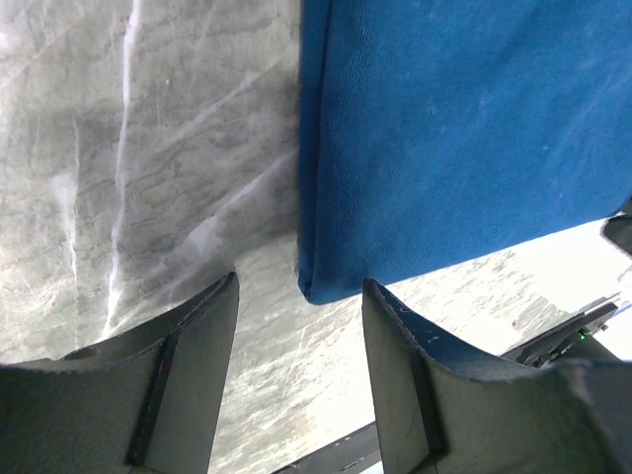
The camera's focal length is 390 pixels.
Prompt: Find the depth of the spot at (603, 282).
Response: The camera is 45.2 cm from the spot at (603, 282).

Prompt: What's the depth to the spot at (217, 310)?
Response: Depth: 12.0 cm.

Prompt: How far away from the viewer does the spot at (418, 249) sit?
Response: The depth is 16.3 cm.

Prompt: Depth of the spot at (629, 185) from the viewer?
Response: 21.6 cm.

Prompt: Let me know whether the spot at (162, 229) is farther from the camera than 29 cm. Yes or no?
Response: No

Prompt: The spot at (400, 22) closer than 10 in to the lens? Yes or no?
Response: Yes

